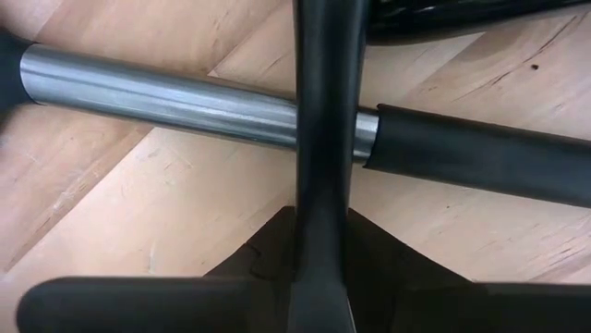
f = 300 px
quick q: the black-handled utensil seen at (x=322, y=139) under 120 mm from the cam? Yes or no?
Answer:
Yes.
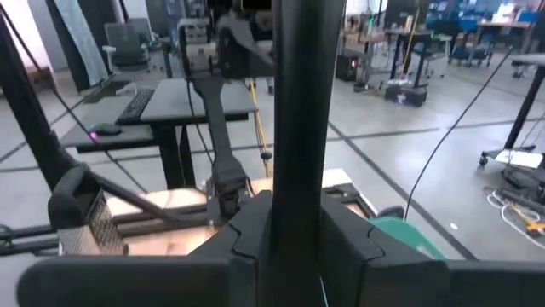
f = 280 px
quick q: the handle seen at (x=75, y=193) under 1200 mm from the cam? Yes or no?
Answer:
Yes.
